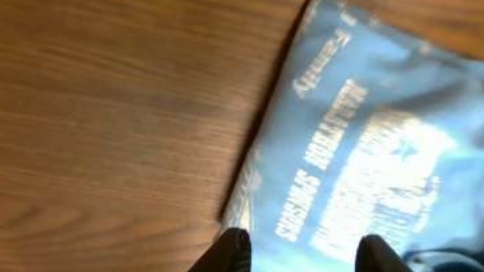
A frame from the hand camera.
How far forward along the approach axis does the blue cloth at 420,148 sit relative to the gripper's fingertips?
=> 12.0 cm.
Is the blue cloth left or right of the gripper, and by how much?
=> Right: 5.9 cm.
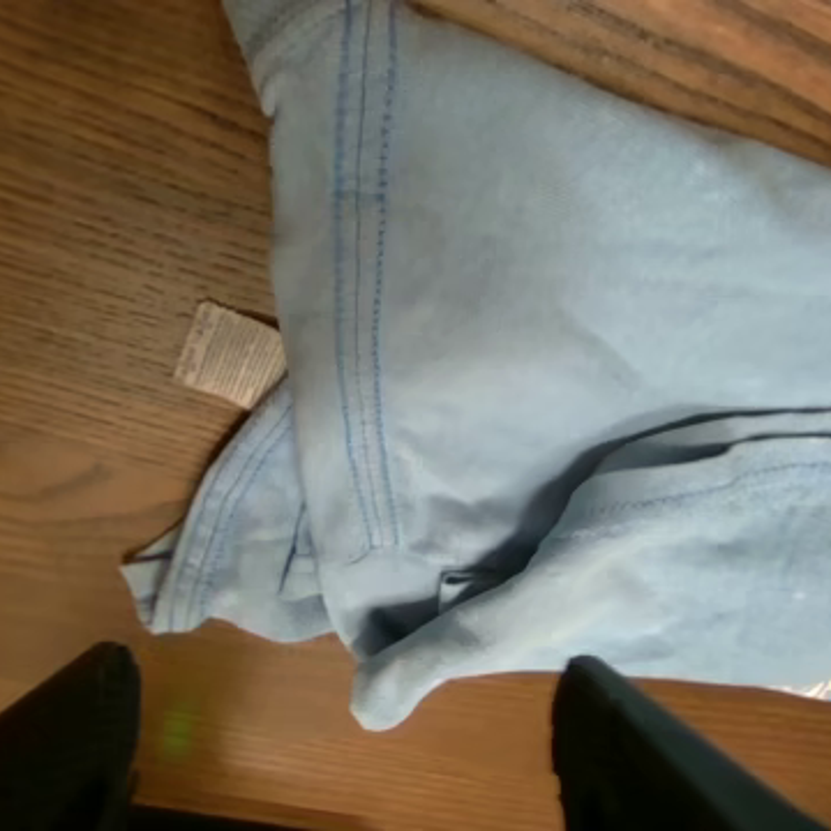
How far forward along the approach axis does the tan label at 234,358 sit relative to the gripper's fingertips?
=> 11.0 cm.
Is the tan label at 234,358 left or right of the gripper, and by how much?
=> Left: 3.0 cm.
